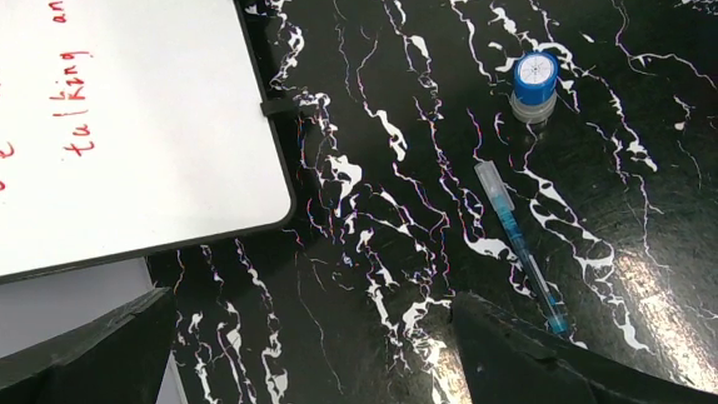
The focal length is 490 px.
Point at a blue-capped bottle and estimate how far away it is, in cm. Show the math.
Position in the image: (533, 100)
Edges: (515, 86), (555, 88)
Apparent size = sqrt((555 - 515)**2 + (88 - 86)**2) = 40 px
True size ~ 2.8 cm
Depth = focal length * true size / apparent size = 490 * 2.8 / 40 = 34.3 cm
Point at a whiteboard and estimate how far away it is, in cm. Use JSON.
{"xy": [94, 129], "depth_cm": 40.7}
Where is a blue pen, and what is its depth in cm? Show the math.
Position in the image: (485, 169)
Edges: (483, 163), (564, 334)
Apparent size = sqrt((564 - 483)**2 + (334 - 163)**2) = 189 px
True size ~ 14.3 cm
Depth = focal length * true size / apparent size = 490 * 14.3 / 189 = 37.1 cm
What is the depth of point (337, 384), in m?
0.420
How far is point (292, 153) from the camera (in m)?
0.469
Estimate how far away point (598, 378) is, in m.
0.081
